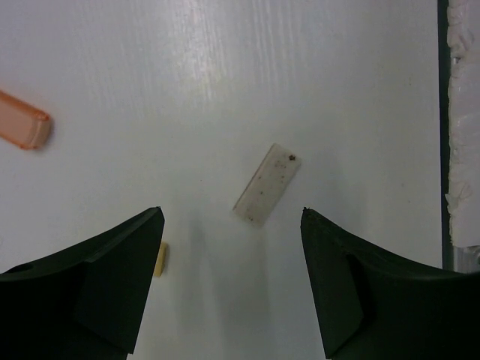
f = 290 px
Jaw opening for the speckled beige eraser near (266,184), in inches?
It's about 0.9 inches across.
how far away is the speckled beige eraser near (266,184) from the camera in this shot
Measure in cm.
19.8 centimetres from the camera.
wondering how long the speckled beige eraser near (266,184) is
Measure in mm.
It's about 56 millimetres long.
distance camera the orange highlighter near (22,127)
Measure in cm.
Maybe 18.3 centimetres.
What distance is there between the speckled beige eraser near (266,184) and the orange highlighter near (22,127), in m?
They're about 0.160 metres apart.
